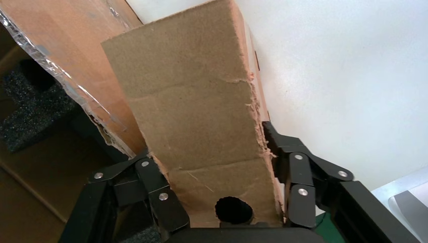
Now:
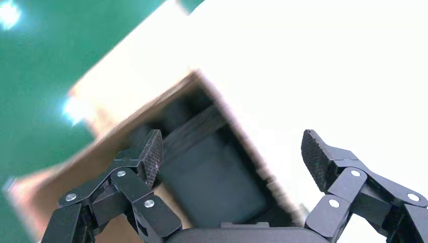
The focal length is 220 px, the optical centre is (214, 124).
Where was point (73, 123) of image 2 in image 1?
out of view
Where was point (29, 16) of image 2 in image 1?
out of view
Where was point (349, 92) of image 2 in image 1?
[304, 43]
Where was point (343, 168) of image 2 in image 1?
on the gripper
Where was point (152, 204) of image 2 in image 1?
on the gripper
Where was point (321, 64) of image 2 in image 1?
[270, 0]
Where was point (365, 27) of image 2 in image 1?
out of view
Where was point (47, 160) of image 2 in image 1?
out of view
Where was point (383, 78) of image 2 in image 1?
[353, 24]
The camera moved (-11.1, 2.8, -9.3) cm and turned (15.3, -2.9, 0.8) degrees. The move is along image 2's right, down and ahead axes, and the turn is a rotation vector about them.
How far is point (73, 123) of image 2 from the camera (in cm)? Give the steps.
In image 1: out of view, so can't triangulate
Depth by eye ≈ 43.8 cm
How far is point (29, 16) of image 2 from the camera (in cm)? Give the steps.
In image 1: out of view, so can't triangulate
Depth by eye ≈ 40.6 cm
